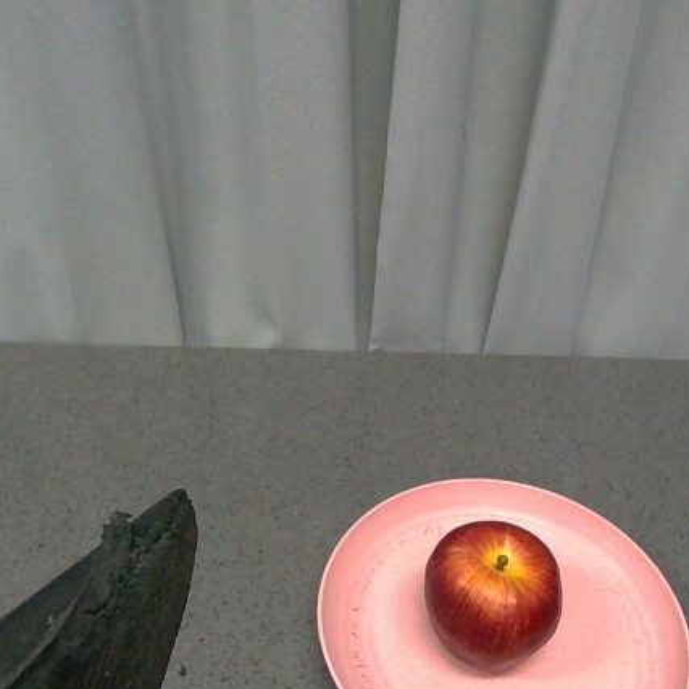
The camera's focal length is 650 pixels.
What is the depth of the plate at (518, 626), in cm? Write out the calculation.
Physical size ≈ 22.4 cm
Opposite edges: (318, 626), (686, 626)
Size in the image = 686 − 318 = 368 px
Distance = focal length × physical size / size in the image = 650 × 22.4 / 368 = 39.6 cm
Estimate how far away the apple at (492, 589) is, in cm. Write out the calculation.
Physical size ≈ 8.5 cm
Opposite edges: (492, 520), (492, 672)
Size in the image = 672 − 520 = 152 px
Distance = focal length × physical size / size in the image = 650 × 8.5 / 152 = 36.3 cm
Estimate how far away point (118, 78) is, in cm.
54.4
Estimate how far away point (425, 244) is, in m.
0.635
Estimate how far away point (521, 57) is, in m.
0.559
